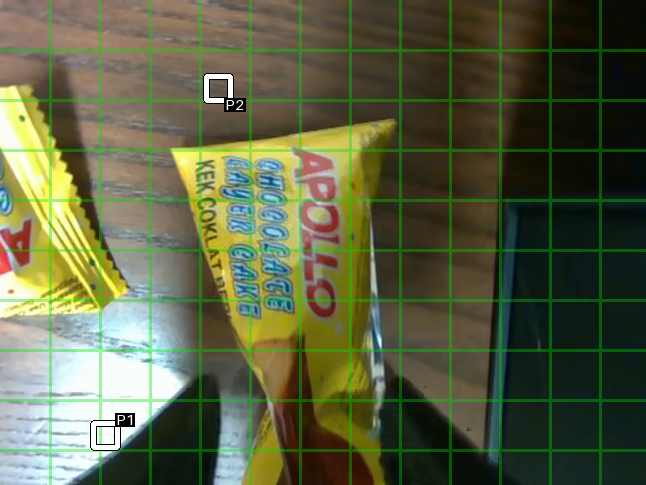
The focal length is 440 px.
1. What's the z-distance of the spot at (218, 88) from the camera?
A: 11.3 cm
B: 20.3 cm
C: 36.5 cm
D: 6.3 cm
A
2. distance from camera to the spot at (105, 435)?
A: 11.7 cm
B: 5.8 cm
A
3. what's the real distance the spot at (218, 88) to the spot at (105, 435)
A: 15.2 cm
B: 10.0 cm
B
